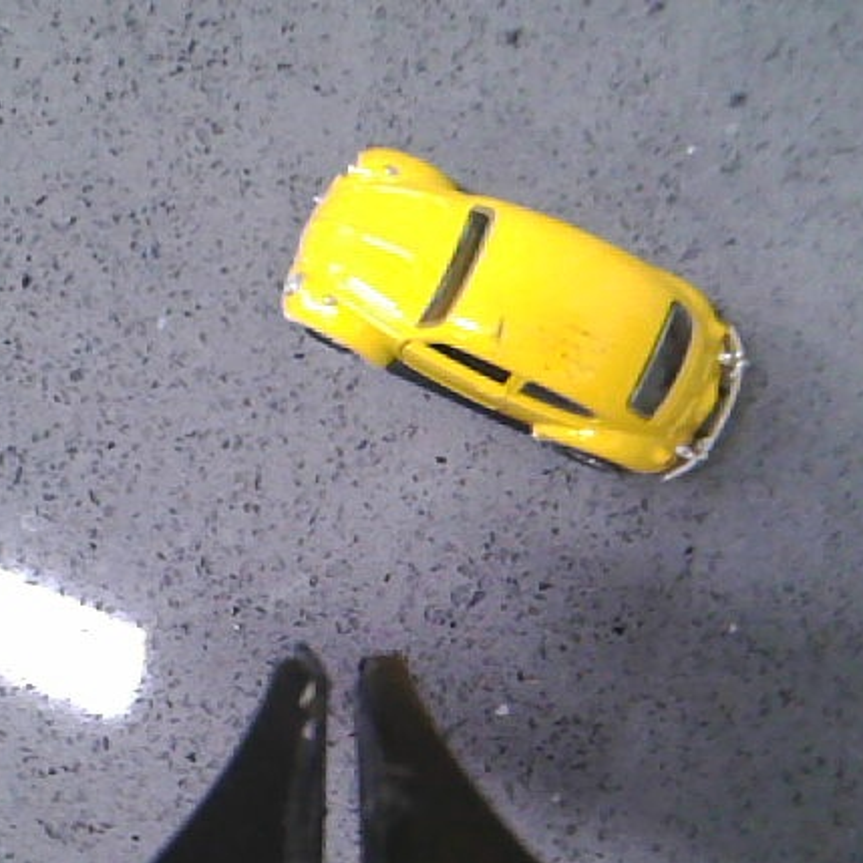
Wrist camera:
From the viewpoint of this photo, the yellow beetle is 21.3 cm away.
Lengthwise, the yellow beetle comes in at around 11.0 cm.
